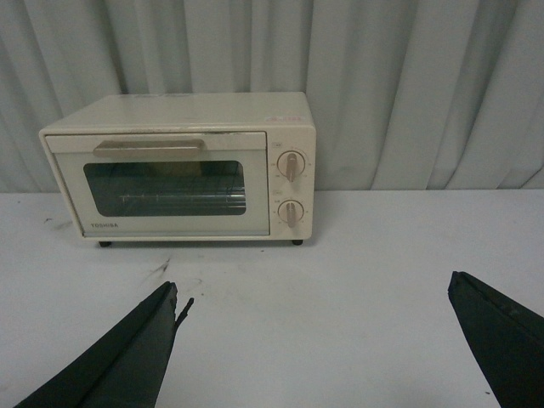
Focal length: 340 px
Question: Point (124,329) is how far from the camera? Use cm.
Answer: Approximately 7.9 centimetres.

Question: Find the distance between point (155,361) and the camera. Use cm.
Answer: Approximately 8.7 centimetres.

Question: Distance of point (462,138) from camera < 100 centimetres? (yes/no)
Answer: Yes.

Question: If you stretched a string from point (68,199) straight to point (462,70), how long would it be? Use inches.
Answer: Approximately 25.4 inches.

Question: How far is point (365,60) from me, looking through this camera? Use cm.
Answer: Approximately 53.7 centimetres.

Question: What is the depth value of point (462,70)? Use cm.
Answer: Approximately 55.5 centimetres.

